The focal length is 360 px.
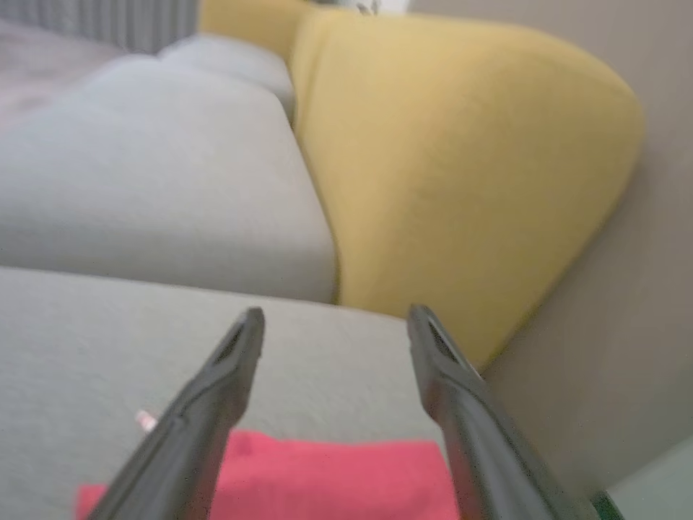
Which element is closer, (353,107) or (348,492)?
(348,492)

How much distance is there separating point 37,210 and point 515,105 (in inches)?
22.81

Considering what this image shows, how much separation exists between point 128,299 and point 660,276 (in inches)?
24.01

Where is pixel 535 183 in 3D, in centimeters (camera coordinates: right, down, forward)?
(22.9, -9.3, 44.9)

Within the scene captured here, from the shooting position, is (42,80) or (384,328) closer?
(384,328)

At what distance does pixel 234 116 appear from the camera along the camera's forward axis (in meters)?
0.891

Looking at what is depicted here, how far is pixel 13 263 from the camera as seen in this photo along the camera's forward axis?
41.1 centimetres

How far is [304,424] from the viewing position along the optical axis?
25.7 cm

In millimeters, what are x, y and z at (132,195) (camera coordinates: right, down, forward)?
(-296, -89, 485)

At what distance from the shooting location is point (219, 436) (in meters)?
0.075

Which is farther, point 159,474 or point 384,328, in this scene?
point 384,328

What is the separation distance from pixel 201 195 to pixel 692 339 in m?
0.659

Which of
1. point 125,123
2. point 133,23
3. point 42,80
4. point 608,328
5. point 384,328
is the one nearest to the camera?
point 384,328

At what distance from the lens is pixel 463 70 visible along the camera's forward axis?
1.403 feet

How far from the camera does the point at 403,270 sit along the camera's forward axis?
51.2 cm

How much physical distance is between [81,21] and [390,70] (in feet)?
11.009

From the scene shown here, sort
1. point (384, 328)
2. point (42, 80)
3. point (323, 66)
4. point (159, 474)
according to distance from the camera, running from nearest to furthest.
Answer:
point (159, 474) < point (384, 328) < point (323, 66) < point (42, 80)

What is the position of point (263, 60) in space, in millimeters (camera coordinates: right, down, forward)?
(-444, -1059, 1950)

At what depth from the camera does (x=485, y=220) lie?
47.0cm

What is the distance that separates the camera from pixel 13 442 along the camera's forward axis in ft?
0.599

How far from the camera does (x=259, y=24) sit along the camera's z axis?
230.2cm

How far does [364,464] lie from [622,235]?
0.498 metres

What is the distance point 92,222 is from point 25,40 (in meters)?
2.925
